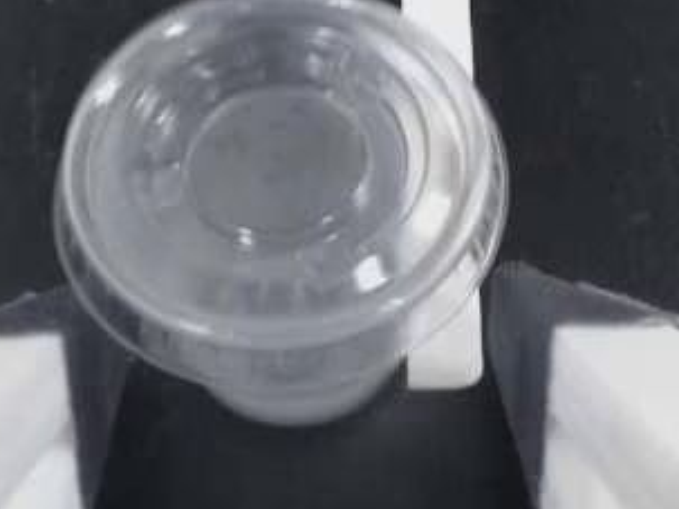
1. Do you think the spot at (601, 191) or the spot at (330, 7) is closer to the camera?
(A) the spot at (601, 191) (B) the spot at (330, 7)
B
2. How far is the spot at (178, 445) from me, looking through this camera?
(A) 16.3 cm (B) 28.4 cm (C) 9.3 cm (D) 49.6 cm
A
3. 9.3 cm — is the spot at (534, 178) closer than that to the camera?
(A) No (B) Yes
A
